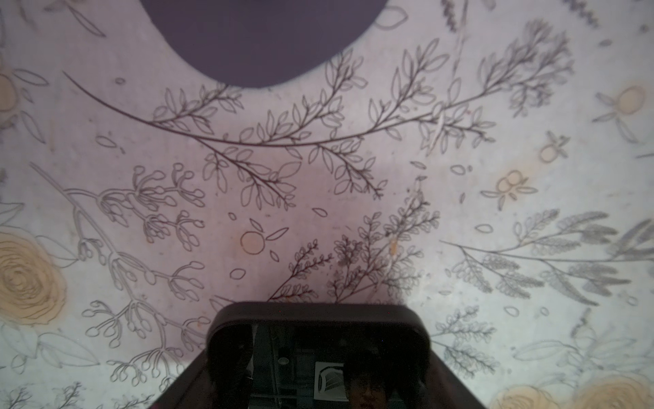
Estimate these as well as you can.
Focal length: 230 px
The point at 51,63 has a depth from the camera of 7.3 cm.
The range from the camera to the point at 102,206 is 8.4 cm.
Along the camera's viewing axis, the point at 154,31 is 7.1 cm out.
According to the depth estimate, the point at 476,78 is 7.4 cm from the camera.
